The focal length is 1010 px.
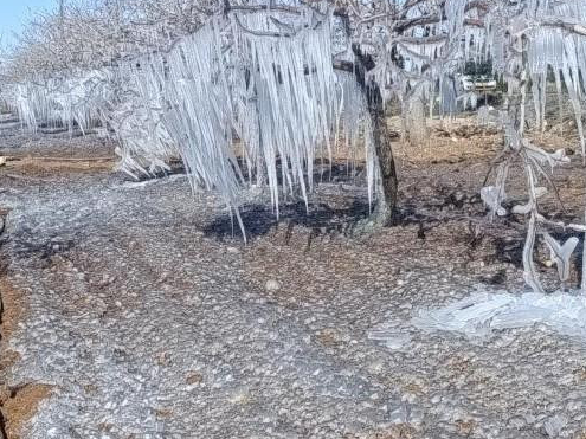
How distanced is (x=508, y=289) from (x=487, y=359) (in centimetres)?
130

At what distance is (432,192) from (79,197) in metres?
5.06

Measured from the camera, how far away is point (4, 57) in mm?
49737

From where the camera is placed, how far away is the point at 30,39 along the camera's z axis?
37.3m

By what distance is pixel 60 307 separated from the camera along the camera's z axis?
834 cm

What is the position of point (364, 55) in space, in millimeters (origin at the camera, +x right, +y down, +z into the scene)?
(607, -1417, 8742)

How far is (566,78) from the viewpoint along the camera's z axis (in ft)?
19.9

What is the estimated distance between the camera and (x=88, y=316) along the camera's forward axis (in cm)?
802

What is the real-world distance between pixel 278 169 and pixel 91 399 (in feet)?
29.3

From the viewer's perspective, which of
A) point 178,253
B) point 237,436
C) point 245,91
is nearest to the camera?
point 237,436

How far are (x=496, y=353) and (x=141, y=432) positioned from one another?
6.99 ft

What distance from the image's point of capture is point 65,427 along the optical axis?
582 cm

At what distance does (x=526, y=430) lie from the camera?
514cm

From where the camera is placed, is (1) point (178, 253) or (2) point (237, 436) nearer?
(2) point (237, 436)

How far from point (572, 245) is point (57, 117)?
97.5ft

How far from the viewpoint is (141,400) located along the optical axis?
245 inches

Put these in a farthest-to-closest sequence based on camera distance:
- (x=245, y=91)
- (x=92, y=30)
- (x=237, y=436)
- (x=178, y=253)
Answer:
(x=92, y=30) > (x=178, y=253) > (x=245, y=91) > (x=237, y=436)

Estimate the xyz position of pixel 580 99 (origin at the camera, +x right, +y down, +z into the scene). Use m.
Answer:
(1.85, -0.78, 6.71)

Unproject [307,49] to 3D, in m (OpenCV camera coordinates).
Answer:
(0.11, -1.29, 7.63)

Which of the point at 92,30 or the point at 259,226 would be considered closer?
the point at 259,226

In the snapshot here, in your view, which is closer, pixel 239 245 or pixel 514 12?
pixel 514 12

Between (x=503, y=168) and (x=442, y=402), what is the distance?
186 centimetres

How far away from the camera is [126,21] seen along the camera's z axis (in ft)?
65.0
